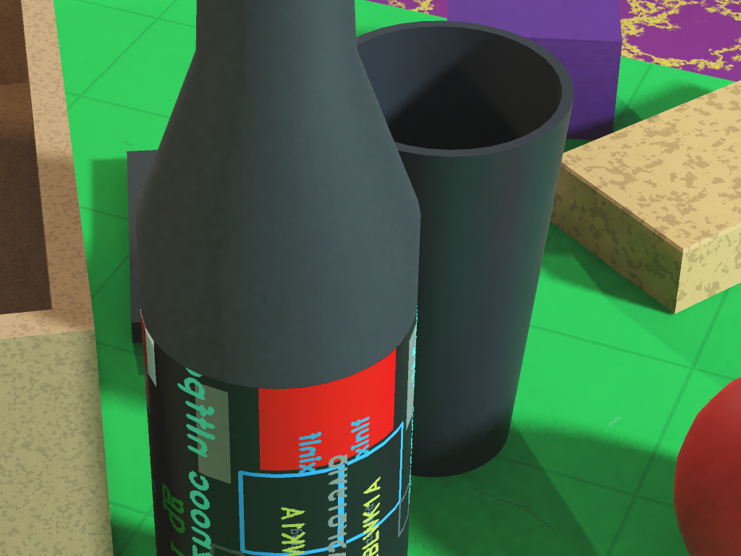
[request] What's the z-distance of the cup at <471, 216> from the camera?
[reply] about 0.504 m
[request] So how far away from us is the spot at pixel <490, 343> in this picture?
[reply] about 0.537 m
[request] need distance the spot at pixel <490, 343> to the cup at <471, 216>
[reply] about 0.047 m
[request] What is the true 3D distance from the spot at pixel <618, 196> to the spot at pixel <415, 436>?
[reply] about 0.122 m
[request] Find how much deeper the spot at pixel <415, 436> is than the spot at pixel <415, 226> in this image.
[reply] about 0.133 m
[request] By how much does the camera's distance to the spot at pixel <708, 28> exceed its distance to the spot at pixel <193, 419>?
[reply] about 1.750 m
